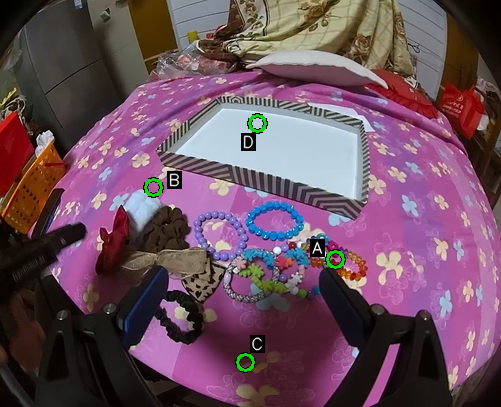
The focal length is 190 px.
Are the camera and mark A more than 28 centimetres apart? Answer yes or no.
no

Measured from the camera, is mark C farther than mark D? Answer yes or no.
no

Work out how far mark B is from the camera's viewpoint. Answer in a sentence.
The distance between the camera and mark B comes out to 29.7 centimetres.

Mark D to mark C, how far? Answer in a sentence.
The real-world distance between mark D and mark C is approximately 39.8 centimetres.

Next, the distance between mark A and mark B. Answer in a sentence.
Measured point to point, mark A and mark B are 29.1 centimetres apart.

